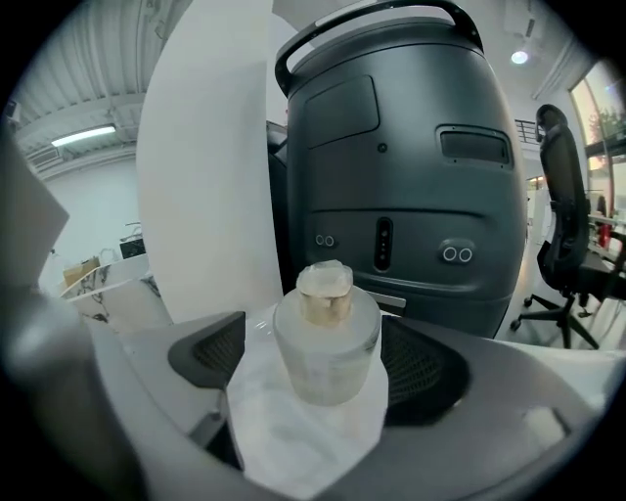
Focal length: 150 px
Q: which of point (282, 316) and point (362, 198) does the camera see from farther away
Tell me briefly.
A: The more distant is point (362, 198).
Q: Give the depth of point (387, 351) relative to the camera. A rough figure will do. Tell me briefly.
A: Depth: 67 mm.
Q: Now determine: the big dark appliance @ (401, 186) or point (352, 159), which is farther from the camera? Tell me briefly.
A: Point (352, 159) is deeper.
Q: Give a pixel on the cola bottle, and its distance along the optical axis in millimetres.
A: This image doesn't seem to have a cola bottle in it.
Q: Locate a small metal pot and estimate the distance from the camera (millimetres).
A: I don't see any small metal pot in this image.
